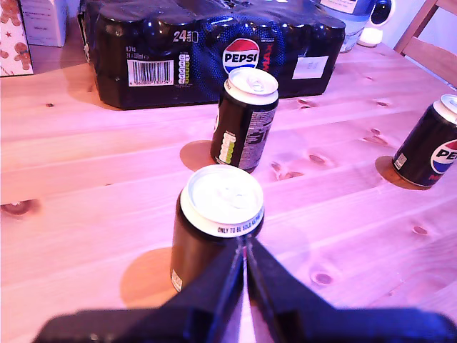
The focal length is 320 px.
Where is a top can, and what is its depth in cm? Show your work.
Location: (251, 86)
Opposite edges: (228, 79), (277, 93)
Size in the image = √((277 - 228)² + (93 - 79)²) = 51 px
Real size ≈ 5.0 cm
Distance = focal length · real size / size in the image = 320 · 5.0 / 51 = 31.4 cm
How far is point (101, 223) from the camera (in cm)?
30.1
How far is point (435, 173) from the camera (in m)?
0.410
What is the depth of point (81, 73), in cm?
44.6
